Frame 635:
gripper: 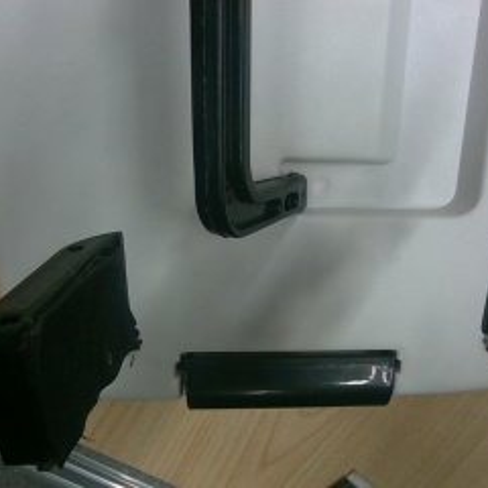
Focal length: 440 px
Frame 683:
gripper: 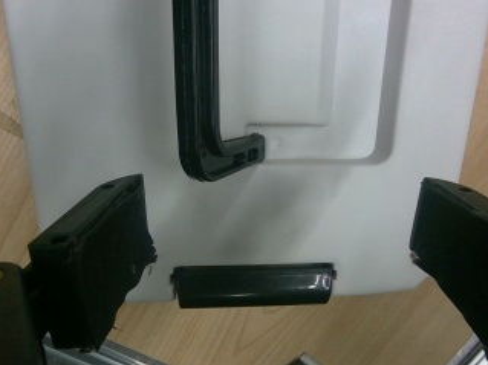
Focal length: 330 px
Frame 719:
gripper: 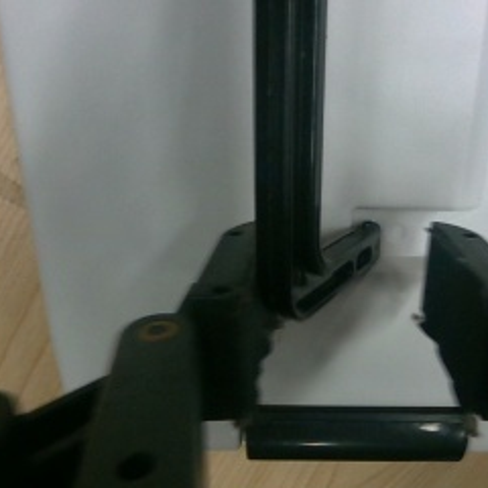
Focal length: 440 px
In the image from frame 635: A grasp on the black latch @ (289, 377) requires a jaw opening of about 0.7 inches.
